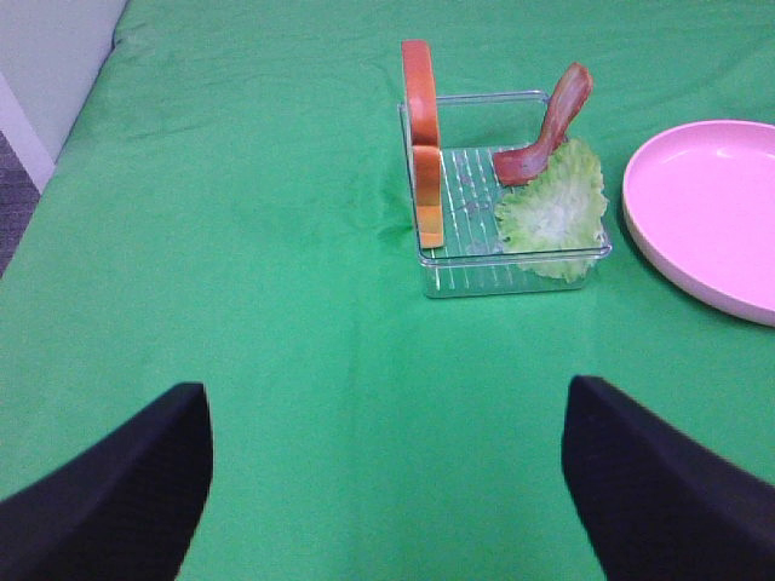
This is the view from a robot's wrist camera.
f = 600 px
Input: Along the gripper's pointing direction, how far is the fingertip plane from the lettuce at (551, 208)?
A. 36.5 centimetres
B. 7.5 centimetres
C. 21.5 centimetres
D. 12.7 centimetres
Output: A
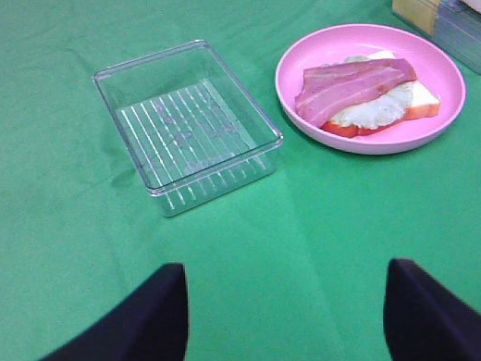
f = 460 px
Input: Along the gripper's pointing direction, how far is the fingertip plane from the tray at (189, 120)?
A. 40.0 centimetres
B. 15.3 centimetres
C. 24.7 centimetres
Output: A
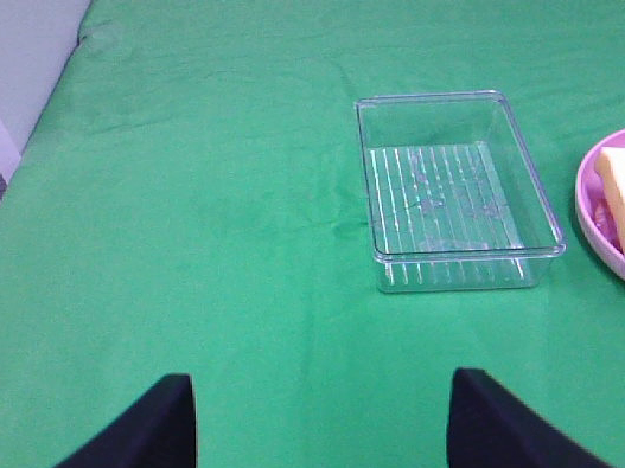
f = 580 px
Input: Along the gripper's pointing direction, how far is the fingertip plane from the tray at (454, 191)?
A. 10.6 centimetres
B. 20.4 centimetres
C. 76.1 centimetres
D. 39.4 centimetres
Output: D
